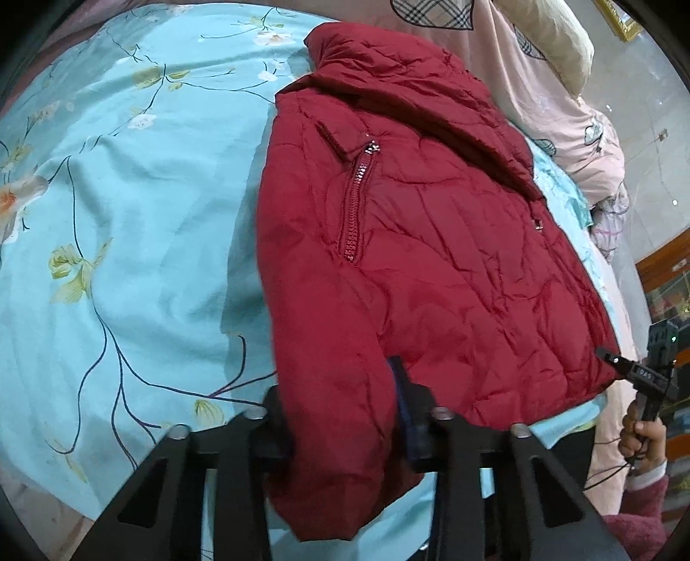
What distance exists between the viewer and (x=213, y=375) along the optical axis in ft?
0.40

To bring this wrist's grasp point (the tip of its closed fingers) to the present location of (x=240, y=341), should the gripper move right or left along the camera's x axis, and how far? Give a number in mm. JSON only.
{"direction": "left", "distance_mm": 59}

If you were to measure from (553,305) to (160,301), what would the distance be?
373mm

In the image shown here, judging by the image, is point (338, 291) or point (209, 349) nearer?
point (338, 291)

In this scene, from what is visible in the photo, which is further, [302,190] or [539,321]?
[539,321]

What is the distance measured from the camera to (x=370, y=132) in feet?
0.75

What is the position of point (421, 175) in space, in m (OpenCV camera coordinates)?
(0.068, -0.110, 0.226)

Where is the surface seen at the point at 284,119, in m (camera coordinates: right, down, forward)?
(-0.050, -0.136, 0.172)

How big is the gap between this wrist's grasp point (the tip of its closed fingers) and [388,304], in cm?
3.6

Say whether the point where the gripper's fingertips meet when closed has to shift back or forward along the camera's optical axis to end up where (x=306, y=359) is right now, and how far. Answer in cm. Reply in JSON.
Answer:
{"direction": "back", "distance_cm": 4.9}

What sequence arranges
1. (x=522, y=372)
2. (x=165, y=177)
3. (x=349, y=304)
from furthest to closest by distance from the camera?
(x=522, y=372)
(x=165, y=177)
(x=349, y=304)

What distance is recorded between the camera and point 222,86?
0.20 metres

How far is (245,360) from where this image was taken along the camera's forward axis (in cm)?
13.3

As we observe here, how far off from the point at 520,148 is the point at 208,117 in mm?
462

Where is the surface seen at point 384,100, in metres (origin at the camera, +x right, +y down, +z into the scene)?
(0.038, -0.207, 0.230)

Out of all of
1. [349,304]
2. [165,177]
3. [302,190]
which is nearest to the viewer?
[349,304]

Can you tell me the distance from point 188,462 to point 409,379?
82mm

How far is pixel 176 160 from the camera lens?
15.4 cm

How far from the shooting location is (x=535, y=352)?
222 millimetres

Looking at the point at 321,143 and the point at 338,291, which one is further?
the point at 321,143

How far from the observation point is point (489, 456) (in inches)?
2.45

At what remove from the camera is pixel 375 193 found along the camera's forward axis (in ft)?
0.63

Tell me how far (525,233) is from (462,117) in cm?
17.5

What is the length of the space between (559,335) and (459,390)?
0.20 metres

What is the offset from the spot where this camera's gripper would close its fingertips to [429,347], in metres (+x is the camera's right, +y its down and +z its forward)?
(0.044, -0.006, 0.008)

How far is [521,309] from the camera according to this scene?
0.24 meters

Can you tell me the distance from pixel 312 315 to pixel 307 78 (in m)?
0.27
